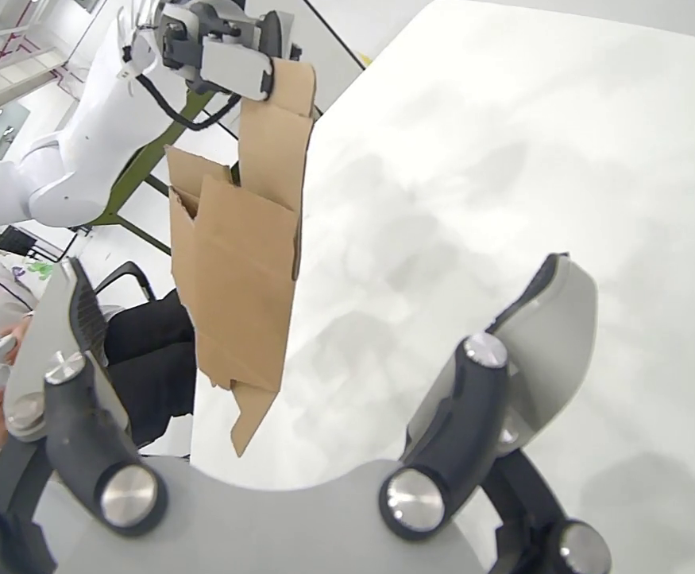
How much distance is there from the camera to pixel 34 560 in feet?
0.21

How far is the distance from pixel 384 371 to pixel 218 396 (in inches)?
9.69

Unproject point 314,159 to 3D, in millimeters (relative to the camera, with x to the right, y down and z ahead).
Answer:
(-49, -201, 568)

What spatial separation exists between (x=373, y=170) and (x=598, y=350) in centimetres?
30.3

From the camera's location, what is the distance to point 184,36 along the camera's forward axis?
0.18 meters

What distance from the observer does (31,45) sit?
4.45 m

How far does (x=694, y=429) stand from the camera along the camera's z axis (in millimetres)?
183

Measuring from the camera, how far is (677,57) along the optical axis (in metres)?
0.25

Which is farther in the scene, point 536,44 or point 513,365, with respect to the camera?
point 536,44

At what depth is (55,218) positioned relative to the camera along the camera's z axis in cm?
44.5

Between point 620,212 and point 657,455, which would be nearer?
point 657,455

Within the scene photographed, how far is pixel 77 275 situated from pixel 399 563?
0.333ft

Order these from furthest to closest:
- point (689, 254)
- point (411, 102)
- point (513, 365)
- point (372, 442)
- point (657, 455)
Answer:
point (411, 102), point (372, 442), point (689, 254), point (657, 455), point (513, 365)

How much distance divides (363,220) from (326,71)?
1164 millimetres

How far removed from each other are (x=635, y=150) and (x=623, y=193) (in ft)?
0.11

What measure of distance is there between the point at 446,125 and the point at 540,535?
0.39 meters

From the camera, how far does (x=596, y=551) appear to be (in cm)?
7.6

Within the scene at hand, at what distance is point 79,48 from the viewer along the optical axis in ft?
15.18

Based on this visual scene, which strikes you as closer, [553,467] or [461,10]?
[553,467]

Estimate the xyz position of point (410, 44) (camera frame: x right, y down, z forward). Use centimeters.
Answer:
(9.6, -35.7, 51.9)

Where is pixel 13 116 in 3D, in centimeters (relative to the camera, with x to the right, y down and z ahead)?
(-470.7, -235.6, 432.8)

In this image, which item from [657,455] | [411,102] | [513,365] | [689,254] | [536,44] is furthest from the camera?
[411,102]

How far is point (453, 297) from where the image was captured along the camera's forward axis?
0.992 feet
